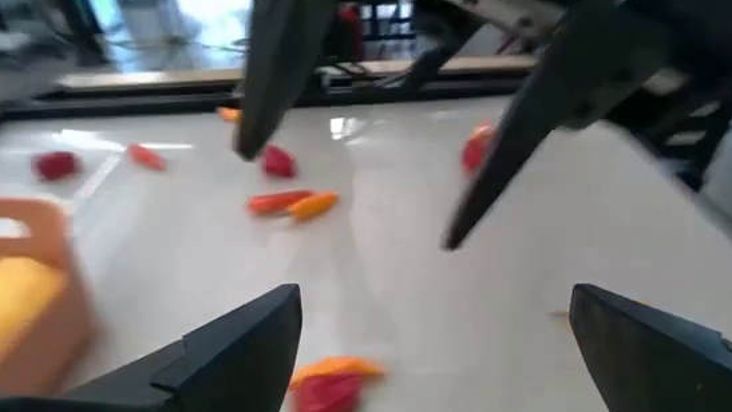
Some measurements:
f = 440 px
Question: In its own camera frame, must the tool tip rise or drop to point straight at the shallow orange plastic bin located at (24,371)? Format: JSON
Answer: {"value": "down"}

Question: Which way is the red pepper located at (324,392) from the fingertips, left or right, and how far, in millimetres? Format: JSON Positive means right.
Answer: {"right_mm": -48}

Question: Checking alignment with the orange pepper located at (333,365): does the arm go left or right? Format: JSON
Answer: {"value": "left"}

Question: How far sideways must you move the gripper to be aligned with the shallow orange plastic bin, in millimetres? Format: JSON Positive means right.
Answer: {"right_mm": -199}

